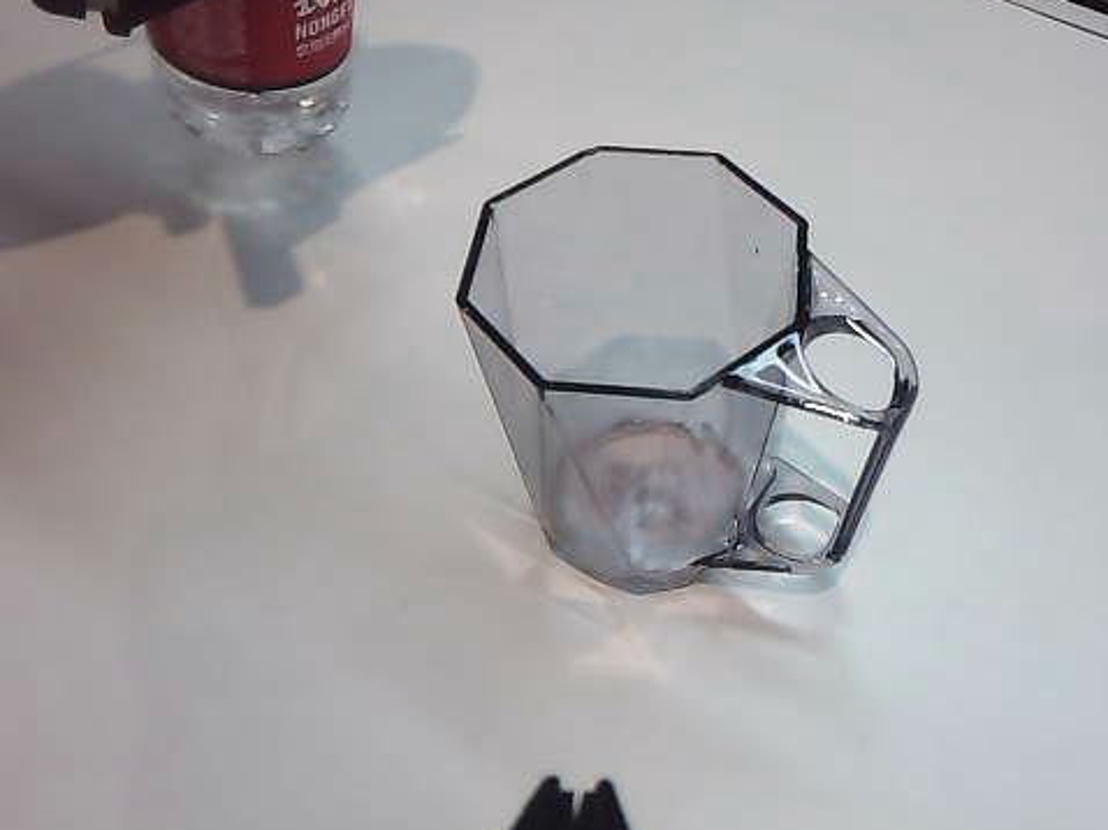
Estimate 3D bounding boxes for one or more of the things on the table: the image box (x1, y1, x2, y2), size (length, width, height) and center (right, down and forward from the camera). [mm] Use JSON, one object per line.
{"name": "clear plastic mug", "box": [457, 146, 918, 591], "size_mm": [100, 68, 101], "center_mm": [36, -3, 272]}

